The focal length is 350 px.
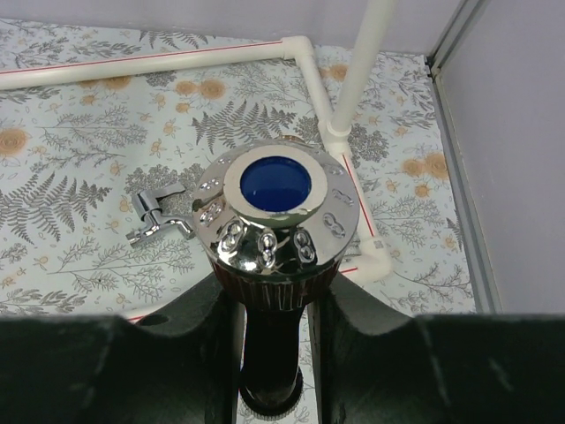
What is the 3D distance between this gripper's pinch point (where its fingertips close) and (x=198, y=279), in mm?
287

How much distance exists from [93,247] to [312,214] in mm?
420

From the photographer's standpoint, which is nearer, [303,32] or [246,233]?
[246,233]

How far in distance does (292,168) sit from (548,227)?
45.4cm

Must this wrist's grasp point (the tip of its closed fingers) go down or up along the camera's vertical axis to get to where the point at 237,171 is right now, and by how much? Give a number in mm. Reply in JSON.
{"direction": "up", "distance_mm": 27}

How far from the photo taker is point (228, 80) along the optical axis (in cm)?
54.4

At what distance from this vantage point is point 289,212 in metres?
0.07

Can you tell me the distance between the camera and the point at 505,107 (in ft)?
1.57

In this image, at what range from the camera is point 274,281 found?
7.2cm

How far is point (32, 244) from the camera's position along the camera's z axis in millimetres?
413

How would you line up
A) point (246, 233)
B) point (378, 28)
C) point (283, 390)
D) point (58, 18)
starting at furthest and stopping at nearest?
point (58, 18)
point (378, 28)
point (283, 390)
point (246, 233)

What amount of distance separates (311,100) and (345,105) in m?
0.15

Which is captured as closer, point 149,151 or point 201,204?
point 201,204

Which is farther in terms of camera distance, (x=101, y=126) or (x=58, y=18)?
(x=58, y=18)

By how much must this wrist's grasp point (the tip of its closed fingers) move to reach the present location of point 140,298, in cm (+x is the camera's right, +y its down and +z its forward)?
(-16.0, 8.0, 24.9)

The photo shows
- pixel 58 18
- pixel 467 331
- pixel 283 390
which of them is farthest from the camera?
pixel 58 18

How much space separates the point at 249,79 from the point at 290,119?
101 mm

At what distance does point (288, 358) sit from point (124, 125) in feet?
1.58

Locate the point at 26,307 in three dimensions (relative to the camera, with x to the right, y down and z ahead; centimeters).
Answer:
(-28.6, 10.6, 38.3)

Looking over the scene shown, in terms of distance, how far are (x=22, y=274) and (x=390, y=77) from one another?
0.60 meters

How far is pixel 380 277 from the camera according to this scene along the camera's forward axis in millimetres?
430

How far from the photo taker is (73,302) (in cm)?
39.0

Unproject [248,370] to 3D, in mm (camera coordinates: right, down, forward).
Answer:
(-10, 48, 105)

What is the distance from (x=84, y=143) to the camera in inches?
18.75

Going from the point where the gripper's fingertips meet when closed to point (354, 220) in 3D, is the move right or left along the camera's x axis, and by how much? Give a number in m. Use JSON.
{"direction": "right", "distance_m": 0.018}

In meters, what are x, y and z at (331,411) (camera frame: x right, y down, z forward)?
(0.012, 0.047, 0.081)

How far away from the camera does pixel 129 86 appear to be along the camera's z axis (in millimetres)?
524
